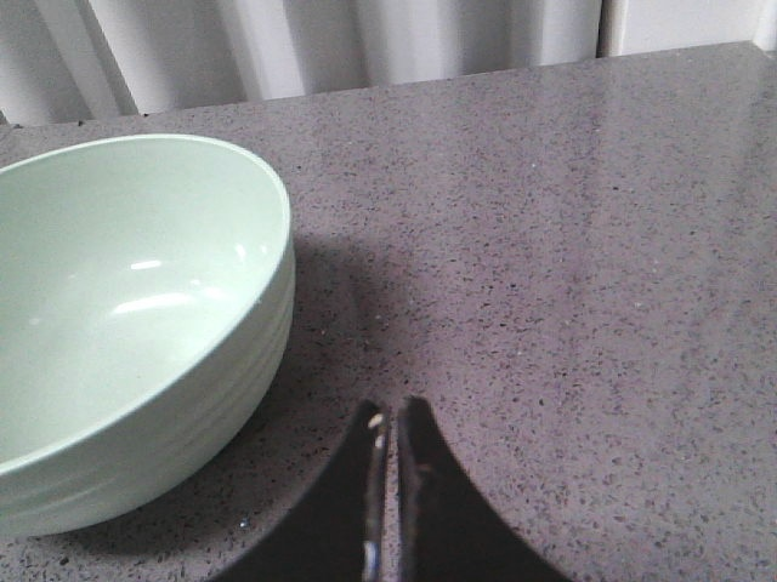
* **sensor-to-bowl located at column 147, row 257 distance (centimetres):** 32.8
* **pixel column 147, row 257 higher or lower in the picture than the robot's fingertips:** higher
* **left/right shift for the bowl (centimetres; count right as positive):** -13.2
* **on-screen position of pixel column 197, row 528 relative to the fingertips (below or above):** below
